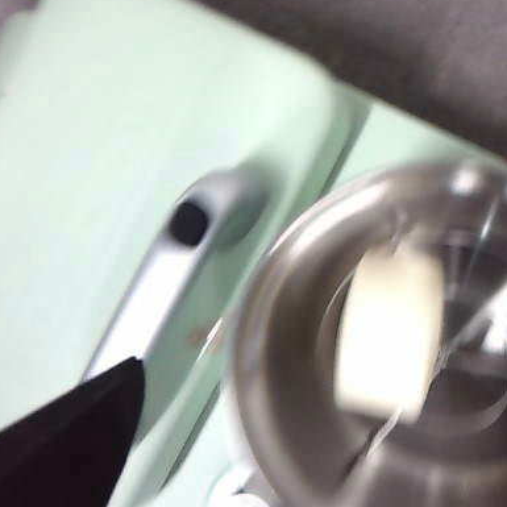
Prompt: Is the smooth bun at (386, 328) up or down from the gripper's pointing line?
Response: Down

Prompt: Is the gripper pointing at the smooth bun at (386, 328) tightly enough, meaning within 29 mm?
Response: No

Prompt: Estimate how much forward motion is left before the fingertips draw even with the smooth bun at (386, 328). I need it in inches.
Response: 3.2 in

